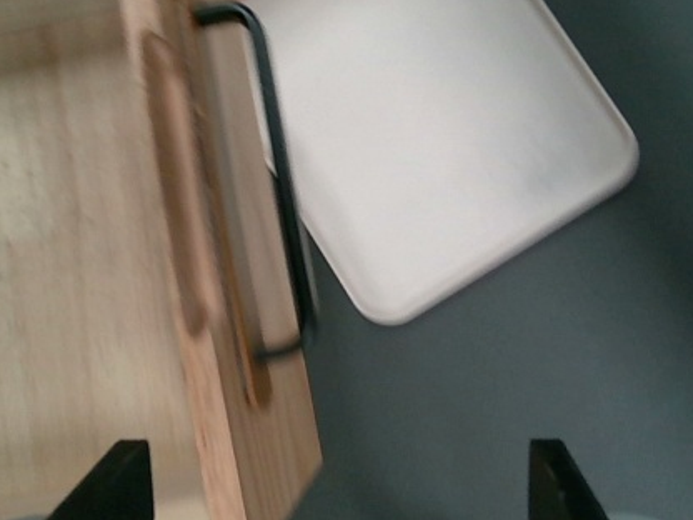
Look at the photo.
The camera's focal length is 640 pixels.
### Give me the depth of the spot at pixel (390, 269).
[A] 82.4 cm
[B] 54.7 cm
[B] 54.7 cm

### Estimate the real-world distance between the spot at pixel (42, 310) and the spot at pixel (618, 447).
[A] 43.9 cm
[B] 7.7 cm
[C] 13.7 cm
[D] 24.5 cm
[A] 43.9 cm

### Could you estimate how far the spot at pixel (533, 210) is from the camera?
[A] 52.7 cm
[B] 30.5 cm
[A] 52.7 cm

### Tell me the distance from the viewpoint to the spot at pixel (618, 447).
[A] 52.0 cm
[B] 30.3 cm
[A] 52.0 cm

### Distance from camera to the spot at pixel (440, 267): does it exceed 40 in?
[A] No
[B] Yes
[A] No

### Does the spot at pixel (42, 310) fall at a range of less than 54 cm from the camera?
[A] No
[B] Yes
[B] Yes

